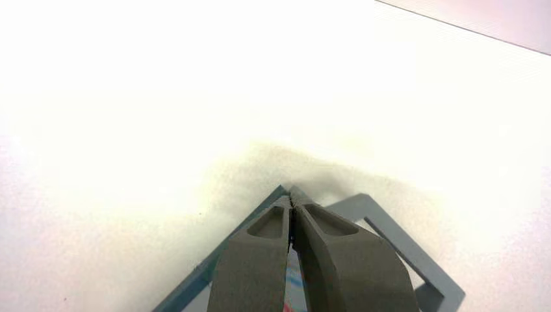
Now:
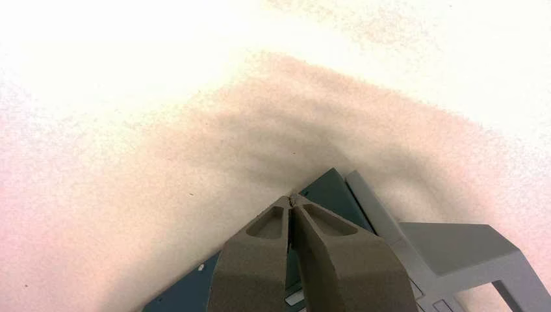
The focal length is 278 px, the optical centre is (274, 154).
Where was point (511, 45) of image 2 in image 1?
[383, 118]
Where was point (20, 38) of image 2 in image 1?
[132, 121]
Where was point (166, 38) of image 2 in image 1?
[205, 119]
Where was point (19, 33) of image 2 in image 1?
[132, 119]
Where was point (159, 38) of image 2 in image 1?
[202, 119]
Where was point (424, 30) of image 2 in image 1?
[337, 112]
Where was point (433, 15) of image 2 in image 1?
[340, 105]
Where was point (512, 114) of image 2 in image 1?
[397, 154]
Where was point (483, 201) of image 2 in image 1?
[399, 211]
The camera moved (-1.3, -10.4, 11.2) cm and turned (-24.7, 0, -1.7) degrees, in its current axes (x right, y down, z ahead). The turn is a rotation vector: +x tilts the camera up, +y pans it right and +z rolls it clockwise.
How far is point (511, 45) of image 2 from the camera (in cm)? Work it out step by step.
Match in image 1: (383, 118)
Lens distortion: small
With the camera's turn undone = (383, 118) rotated by (24.7, 0, 1.7) degrees = (404, -16)
Parallax in x = 404 − 511 = -107 px
Pixels from centre = 404 − 274 = 130 px
Depth = (focal length × move right − pixels from centre × move ahead) / parallax = (278 × (-1.3) − 130 × 11.2) / (-107) = (-361.4 − 1456) / (-107) = -1817.4 / (-107) = 17.0 cm
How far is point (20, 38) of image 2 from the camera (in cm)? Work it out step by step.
Match in image 1: (132, 121)
Lens distortion: small
With the camera's turn undone = (132, 121) rotated by (24.7, 0, 1.7) degrees = (111, -22)
Parallax in x = 111 − 20 = 91 px
Pixels from centre = 111 − 274 = -163 px
Depth = (focal length × move right − pixels from centre × move ahead) / parallax = (278 × (-1.3) − (-163) × 11.2) / 91 = (-361.4 − (-1825.6)) / 91 = 1464.2 / 91 = 16.1 cm
